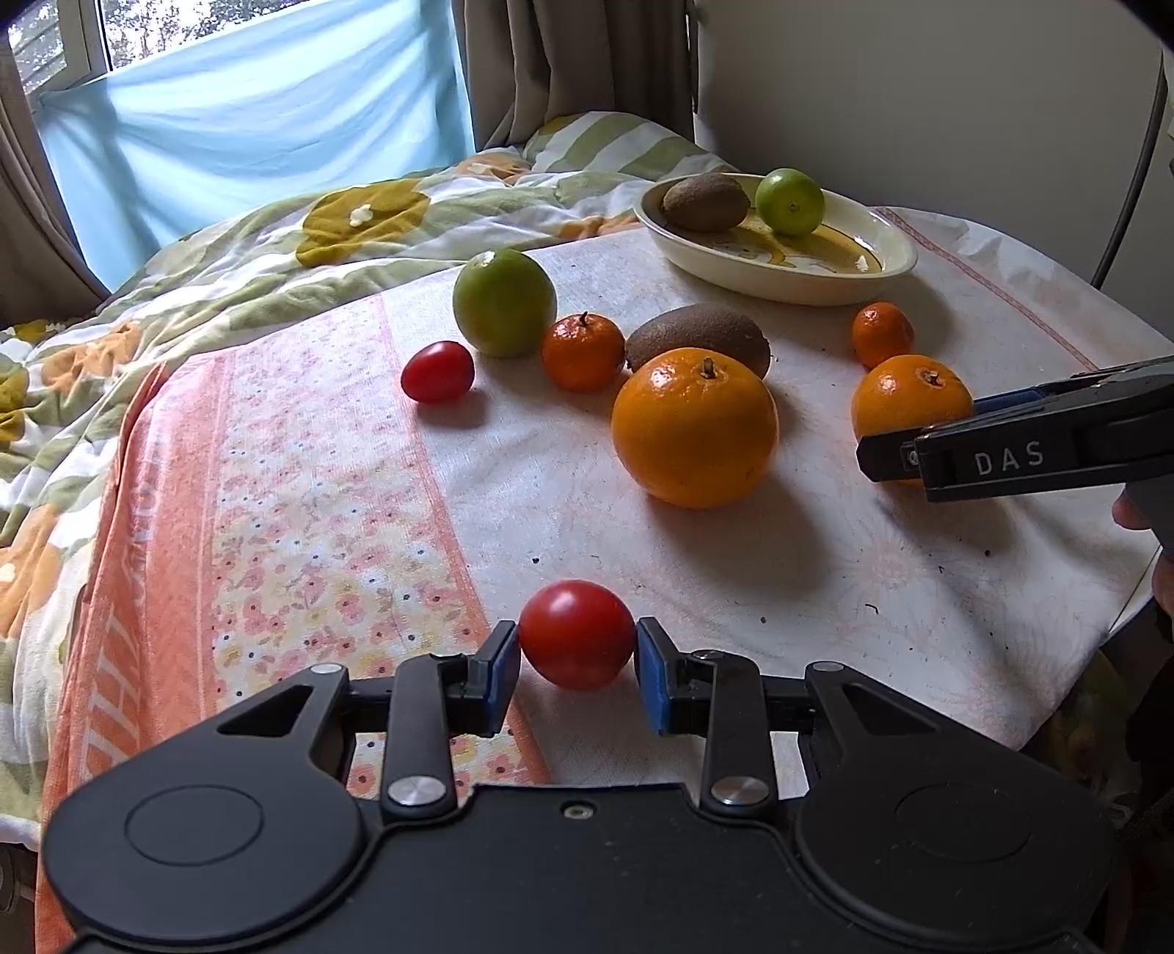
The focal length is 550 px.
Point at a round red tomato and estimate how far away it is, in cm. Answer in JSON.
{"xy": [577, 634], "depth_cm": 13.6}
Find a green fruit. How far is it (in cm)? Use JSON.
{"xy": [503, 296], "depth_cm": 24.6}
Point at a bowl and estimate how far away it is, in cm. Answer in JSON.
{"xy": [853, 253], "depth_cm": 33.8}
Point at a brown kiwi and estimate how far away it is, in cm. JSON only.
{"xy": [719, 329], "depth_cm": 22.5}
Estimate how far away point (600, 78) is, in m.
1.038
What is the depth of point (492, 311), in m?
0.247
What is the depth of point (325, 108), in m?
1.029
